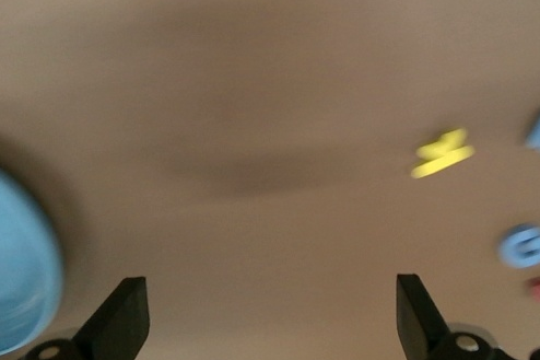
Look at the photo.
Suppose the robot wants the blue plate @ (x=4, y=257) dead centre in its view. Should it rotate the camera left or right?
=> left
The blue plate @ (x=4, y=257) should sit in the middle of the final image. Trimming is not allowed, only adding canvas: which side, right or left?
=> left
